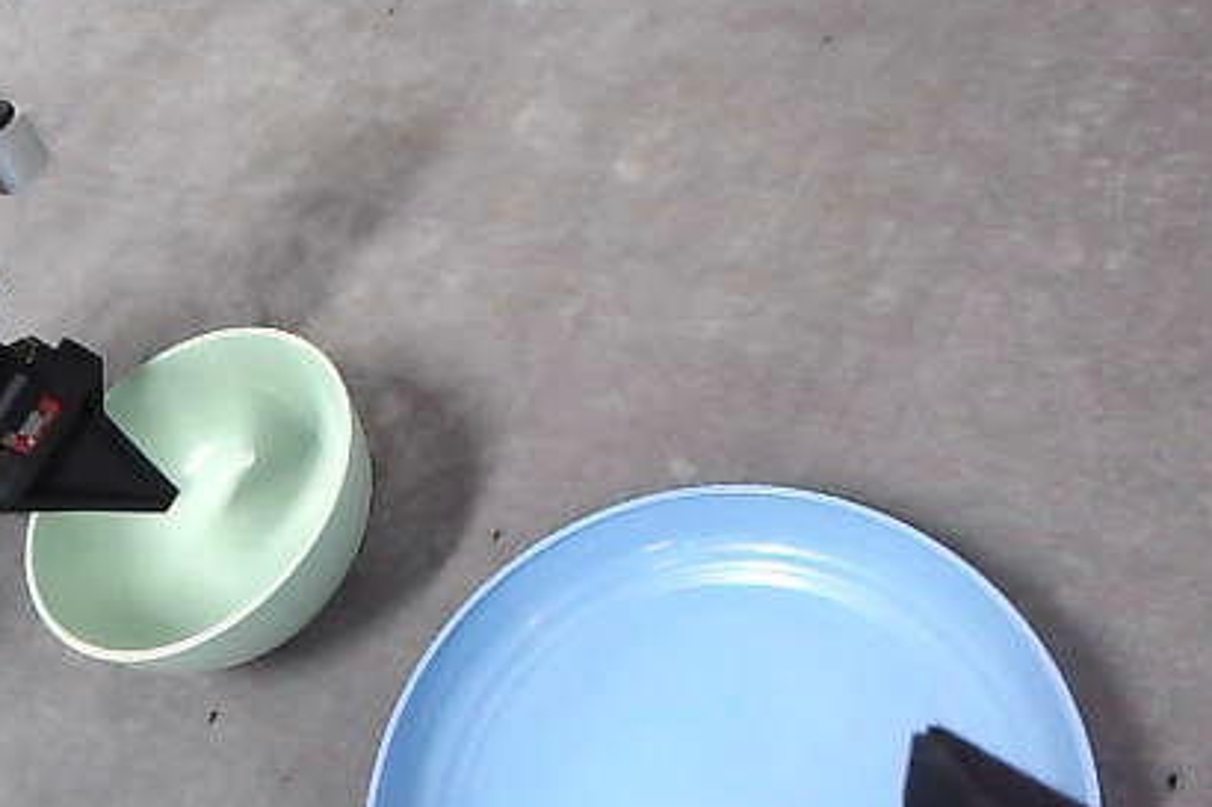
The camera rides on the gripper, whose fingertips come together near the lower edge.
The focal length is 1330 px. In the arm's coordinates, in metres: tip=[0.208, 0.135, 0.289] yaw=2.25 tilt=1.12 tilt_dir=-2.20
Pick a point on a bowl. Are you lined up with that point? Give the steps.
Bowl: pixel (249, 518)
Spot straight below the gripper: below the picture
Gap right in the picture ≈ -0.195 m
Gap up in the picture ≈ 0.251 m
Picture right, in the arm's axes = (cos(yaw), sin(yaw)) = (cos(2.25), sin(2.25)) = (-0.628, 0.778)
Picture up, in the arm's axes = (-sin(yaw), cos(yaw)) = (-0.778, -0.628)
Move = gap right * picture right + gap up * picture up = -0.195 * (-0.628, 0.778) + 0.251 * (-0.778, -0.628) = (-0.073, -0.309) m
New position = tip + move = (0.208, 0.135) + (-0.073, -0.309) = (0.135, -0.174) m
Length of the move = sqrt((-0.073)^2 + (-0.309)^2) = 0.318 m
Lined up (within 0.02 m)? 0.318 >= 0.02, so no
